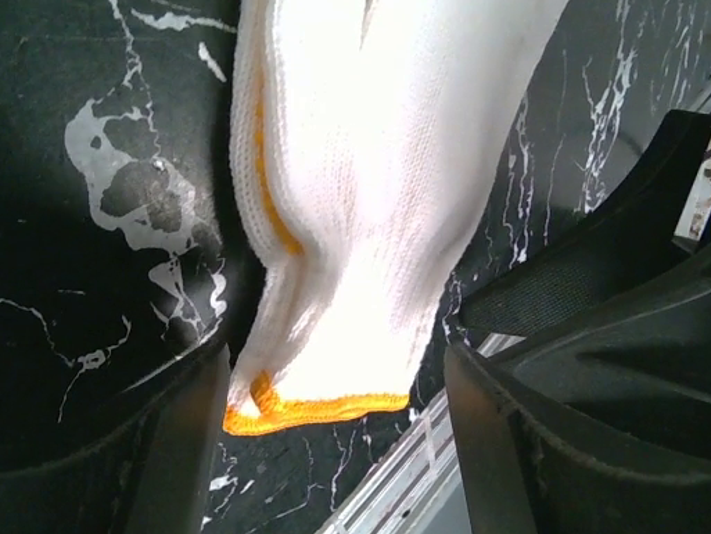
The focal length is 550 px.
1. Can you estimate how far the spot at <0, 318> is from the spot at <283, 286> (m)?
It comes to 0.070 m.
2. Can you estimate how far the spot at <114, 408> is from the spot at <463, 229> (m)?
It comes to 0.151 m.
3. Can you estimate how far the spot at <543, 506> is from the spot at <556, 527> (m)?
It comes to 0.004 m.
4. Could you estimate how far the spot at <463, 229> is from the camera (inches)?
Looks like 8.3 in.
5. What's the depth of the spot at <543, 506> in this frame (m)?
0.076 m.
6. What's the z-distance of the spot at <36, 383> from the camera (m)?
I'd estimate 0.121 m.
